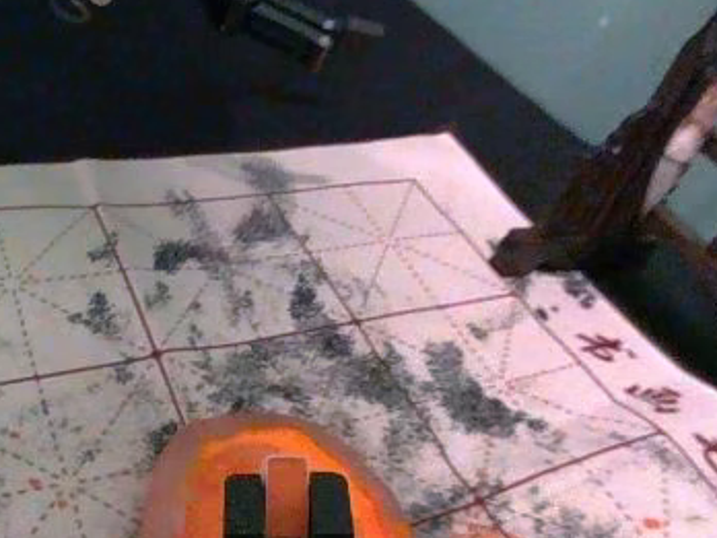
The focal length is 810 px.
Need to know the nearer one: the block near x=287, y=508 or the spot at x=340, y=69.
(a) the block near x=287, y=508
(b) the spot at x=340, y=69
a

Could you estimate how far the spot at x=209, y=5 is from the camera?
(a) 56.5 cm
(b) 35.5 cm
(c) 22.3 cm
b

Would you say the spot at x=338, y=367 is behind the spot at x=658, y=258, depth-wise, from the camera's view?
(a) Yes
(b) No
b

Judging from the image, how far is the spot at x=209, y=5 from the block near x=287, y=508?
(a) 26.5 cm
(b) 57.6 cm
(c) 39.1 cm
a

